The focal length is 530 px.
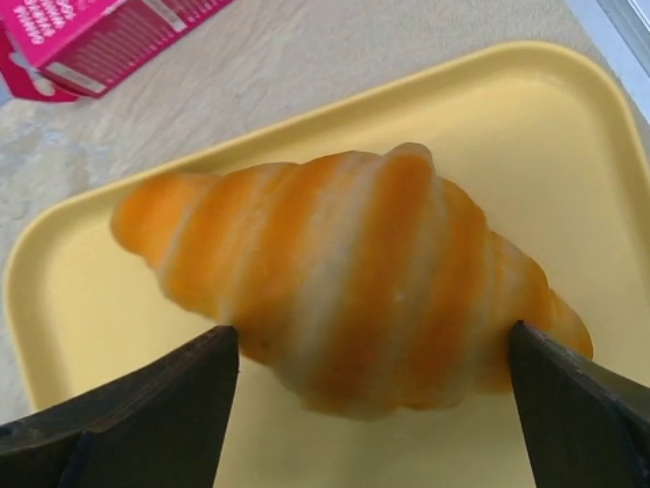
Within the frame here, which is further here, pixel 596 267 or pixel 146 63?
pixel 146 63

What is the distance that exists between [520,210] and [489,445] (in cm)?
7.8

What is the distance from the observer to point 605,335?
0.535 ft

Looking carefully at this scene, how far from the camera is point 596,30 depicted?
18.0cm

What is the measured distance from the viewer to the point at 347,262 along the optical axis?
0.442 feet

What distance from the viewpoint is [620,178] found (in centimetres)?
16.5

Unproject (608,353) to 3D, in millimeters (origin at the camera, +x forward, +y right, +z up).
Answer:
(162, 92, -35)

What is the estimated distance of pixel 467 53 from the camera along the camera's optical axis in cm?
18.1

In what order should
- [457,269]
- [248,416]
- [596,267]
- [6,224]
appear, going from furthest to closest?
[6,224] → [248,416] → [596,267] → [457,269]

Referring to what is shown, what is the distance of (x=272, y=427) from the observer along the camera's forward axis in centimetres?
18.4

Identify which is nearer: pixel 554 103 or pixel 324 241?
pixel 324 241

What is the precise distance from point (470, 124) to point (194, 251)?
9.7cm

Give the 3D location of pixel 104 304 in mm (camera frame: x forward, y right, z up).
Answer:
(200, -79, -22)

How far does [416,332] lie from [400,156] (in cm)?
4.9

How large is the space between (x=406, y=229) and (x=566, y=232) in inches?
2.61

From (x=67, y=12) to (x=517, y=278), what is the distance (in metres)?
0.159

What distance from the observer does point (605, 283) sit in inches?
6.45

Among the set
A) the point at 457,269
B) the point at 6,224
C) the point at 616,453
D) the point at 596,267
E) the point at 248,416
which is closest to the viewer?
the point at 616,453

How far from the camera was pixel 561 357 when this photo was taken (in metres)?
0.111

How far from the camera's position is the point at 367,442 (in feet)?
0.583

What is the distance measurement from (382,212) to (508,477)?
101 millimetres

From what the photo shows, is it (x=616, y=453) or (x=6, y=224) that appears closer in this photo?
(x=616, y=453)

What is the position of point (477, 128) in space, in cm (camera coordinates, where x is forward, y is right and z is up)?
(17.6, 5.1, 3.9)
